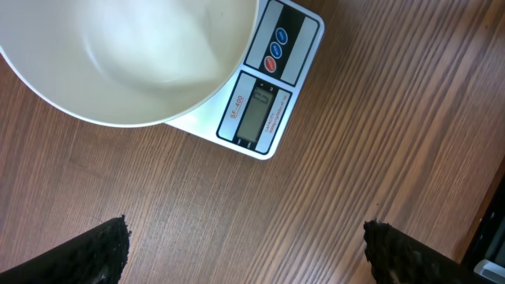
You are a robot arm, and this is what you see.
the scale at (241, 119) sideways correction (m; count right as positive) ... -0.012
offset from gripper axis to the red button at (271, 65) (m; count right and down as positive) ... [0.017, -0.030]
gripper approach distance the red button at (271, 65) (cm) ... 18.4
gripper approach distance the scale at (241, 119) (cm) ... 16.4
